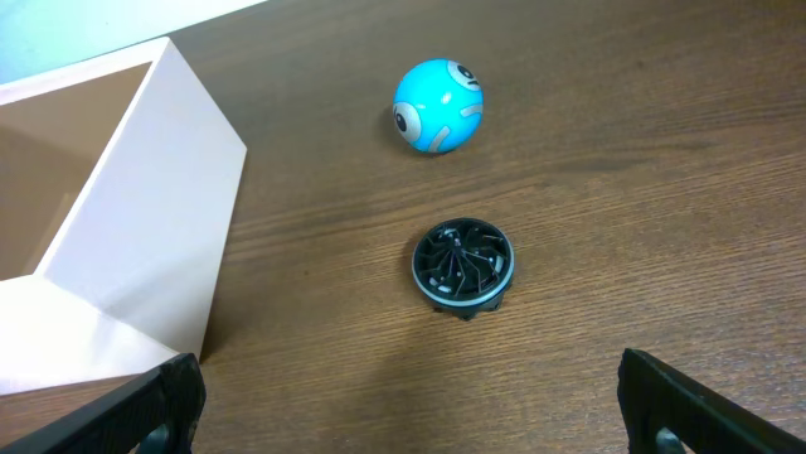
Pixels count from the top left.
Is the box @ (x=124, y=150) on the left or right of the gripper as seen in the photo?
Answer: left
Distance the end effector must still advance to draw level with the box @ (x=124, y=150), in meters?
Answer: 0.144 meters
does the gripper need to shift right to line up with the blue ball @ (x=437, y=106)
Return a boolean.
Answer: true
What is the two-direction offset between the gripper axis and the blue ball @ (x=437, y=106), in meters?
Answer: 0.022 meters right, 0.033 meters up
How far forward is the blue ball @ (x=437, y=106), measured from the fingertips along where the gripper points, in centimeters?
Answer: 18.7 centimeters
